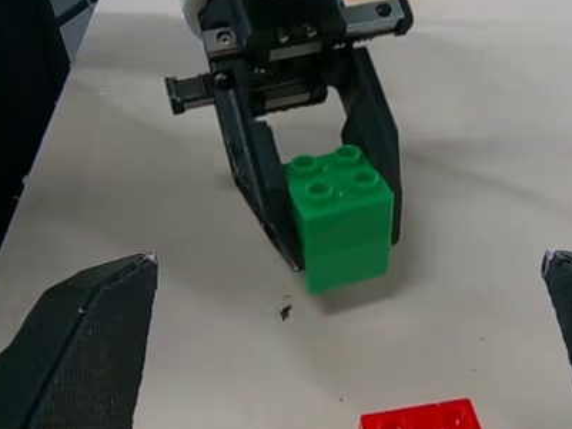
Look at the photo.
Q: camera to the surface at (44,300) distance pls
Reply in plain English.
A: Looking through the camera, the surface at (44,300) is about 7.6 cm away.
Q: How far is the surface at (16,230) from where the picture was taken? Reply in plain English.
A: The depth of the surface at (16,230) is 24.8 cm.
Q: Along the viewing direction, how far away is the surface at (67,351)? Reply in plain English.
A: In this image, the depth of the surface at (67,351) is roughly 6.6 cm.
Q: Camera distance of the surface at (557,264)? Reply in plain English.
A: Looking through the camera, the surface at (557,264) is about 9.9 cm away.
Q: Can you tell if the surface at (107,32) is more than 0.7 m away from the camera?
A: No.
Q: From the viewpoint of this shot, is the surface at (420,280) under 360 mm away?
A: Yes.
